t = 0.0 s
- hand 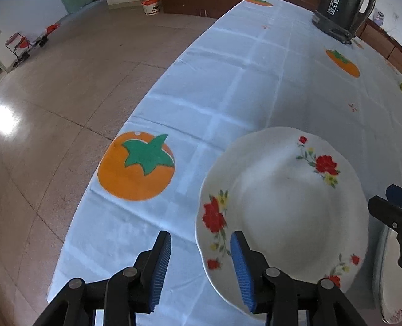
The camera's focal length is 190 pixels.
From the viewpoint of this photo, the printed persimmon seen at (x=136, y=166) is 0.190 metres away.
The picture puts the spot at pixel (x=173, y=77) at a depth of 0.241 metres.
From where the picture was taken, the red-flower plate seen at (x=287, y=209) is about 0.166 metres away.
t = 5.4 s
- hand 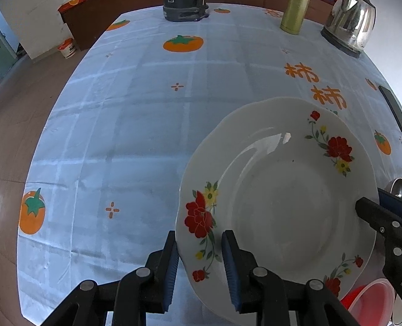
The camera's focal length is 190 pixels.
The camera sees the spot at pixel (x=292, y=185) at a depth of 0.134 metres.
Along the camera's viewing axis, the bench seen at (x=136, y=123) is 0.270 metres out.
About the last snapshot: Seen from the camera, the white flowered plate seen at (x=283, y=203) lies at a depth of 0.132 metres.
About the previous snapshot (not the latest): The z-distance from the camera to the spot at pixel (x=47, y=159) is 1.160 metres.
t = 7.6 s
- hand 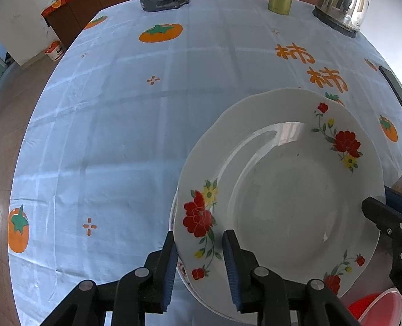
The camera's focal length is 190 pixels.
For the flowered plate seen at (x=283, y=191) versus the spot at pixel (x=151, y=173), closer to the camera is the flowered plate seen at (x=283, y=191).
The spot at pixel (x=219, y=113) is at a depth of 0.226 metres.
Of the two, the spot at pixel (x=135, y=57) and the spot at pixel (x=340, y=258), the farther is the spot at pixel (x=135, y=57).
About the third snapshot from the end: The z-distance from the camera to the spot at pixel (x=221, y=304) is 0.134 metres.
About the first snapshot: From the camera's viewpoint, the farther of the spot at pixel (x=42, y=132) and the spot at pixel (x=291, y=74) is the spot at pixel (x=42, y=132).
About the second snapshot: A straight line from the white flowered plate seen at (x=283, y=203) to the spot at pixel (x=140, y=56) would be 0.394 metres long.
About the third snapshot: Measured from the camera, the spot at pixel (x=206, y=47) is 0.282 metres away.
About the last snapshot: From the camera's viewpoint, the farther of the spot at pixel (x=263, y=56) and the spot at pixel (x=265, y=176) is the spot at pixel (x=263, y=56).
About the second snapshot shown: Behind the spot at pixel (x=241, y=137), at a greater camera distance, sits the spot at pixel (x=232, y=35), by 0.257 metres.
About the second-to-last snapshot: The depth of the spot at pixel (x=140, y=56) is 0.351 metres.
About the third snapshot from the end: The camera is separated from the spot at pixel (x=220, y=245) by 0.137 metres.
